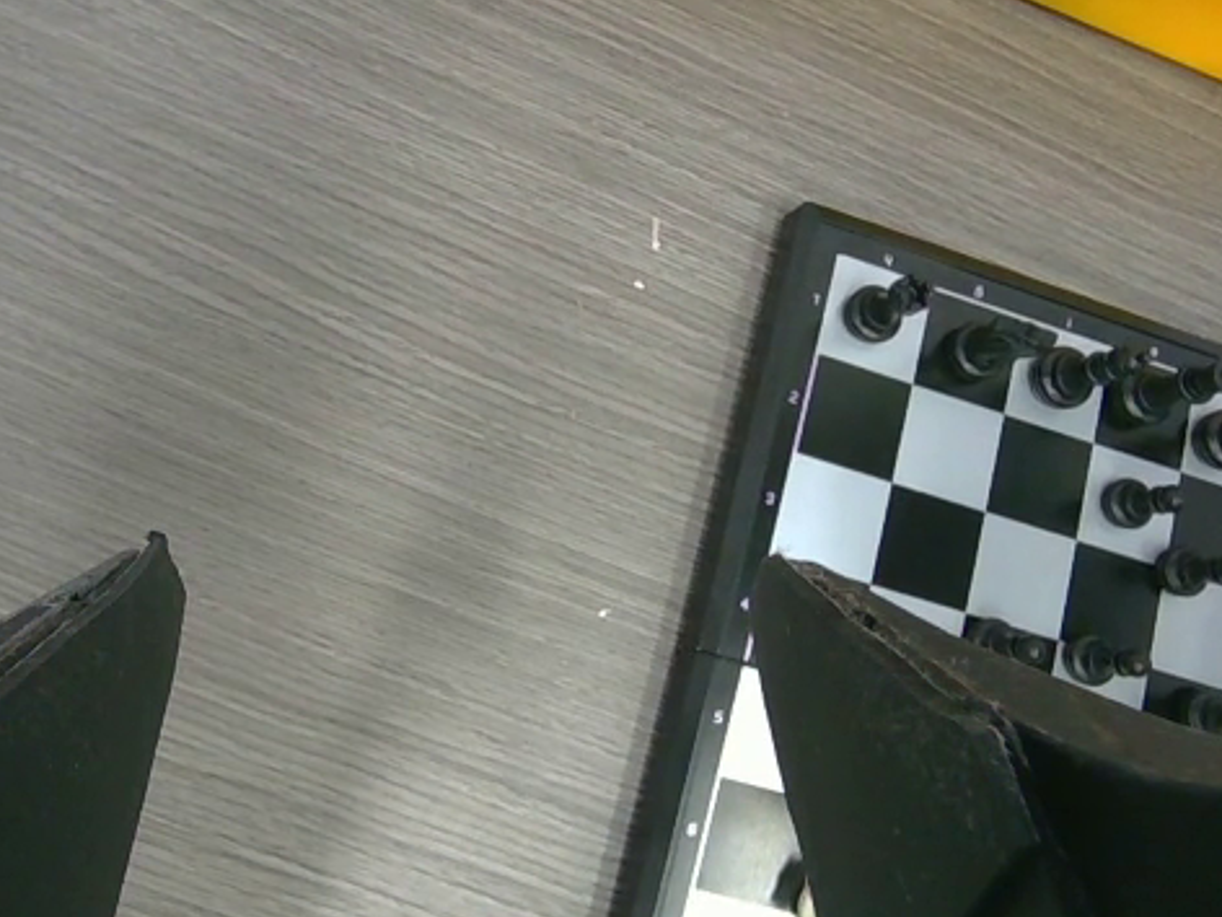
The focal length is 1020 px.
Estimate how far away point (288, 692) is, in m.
0.283
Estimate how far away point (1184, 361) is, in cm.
32.4
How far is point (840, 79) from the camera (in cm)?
33.3
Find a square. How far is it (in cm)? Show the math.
Pixel: (933, 534)
Edges: (916, 596), (940, 500)
Apparent size = √((940 − 916)² + (596 − 500)²) = 99 px
Physical size ≈ 3.0 cm
Distance = focal length × physical size / apparent size = 1020 × 3.0 / 99 = 30.9 cm
